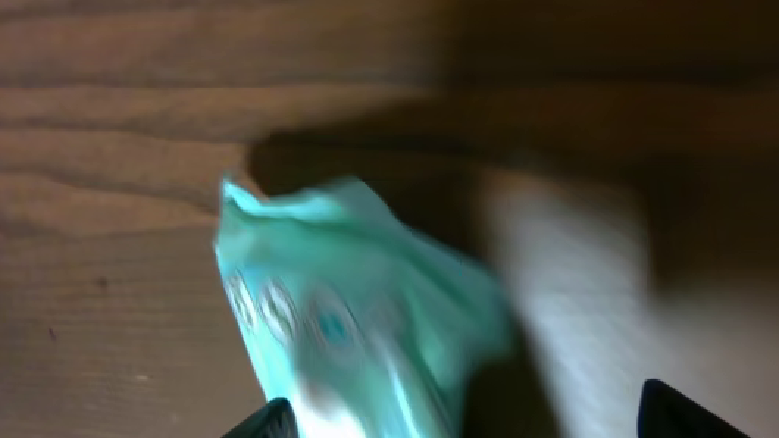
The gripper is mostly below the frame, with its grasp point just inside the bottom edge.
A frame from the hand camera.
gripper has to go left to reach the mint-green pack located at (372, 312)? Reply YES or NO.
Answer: YES
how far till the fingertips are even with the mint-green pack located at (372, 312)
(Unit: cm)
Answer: 1.9
